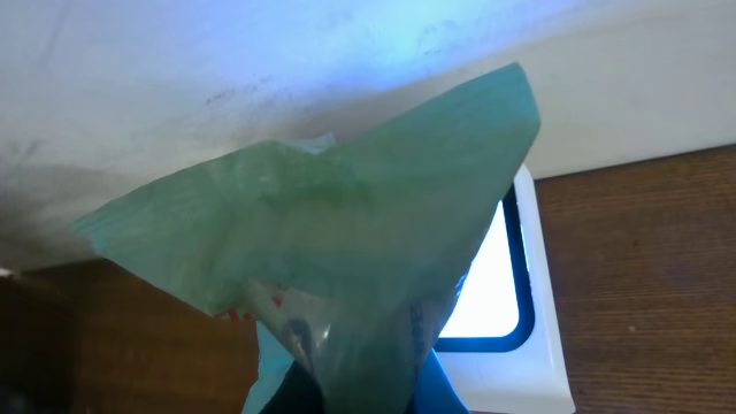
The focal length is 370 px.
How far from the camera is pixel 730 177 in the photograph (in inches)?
8.00

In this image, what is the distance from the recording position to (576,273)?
8.63 inches

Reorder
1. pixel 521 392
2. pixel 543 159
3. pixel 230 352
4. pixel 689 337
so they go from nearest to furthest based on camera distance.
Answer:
1. pixel 521 392
2. pixel 689 337
3. pixel 543 159
4. pixel 230 352

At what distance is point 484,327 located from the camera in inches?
6.53

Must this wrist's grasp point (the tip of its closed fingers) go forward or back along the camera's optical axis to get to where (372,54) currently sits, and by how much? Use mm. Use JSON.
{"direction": "forward", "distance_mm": 92}

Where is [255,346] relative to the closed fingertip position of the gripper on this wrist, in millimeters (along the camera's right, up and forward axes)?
(-91, -84, 218)

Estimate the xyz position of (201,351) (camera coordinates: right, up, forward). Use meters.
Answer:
(-0.149, -0.133, 0.340)

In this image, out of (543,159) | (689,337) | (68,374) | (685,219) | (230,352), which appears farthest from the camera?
(68,374)

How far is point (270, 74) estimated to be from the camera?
20.6cm

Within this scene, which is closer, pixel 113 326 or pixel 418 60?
pixel 418 60

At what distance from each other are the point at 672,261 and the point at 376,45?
194mm

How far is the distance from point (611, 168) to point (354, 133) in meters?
0.166

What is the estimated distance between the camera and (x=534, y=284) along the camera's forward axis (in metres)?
0.159

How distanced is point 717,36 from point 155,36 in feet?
0.857

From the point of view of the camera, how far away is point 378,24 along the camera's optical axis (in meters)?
0.172

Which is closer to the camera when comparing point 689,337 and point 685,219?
point 689,337

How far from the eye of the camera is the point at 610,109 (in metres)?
0.202

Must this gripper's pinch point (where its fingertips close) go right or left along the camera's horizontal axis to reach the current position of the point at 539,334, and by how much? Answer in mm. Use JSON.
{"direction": "right", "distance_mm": 74}

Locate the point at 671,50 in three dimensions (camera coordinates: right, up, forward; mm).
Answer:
(139, 71, 168)

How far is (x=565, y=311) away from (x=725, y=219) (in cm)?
9.4

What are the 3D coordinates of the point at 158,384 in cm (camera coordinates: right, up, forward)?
(-19.5, -16.9, 34.9)

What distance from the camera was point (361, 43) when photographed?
18.2 cm

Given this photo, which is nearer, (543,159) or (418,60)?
(418,60)

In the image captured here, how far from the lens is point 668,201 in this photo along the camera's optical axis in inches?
8.37

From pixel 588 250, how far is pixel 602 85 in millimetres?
94

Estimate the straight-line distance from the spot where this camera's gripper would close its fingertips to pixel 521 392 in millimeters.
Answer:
105

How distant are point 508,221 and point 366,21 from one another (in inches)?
4.42
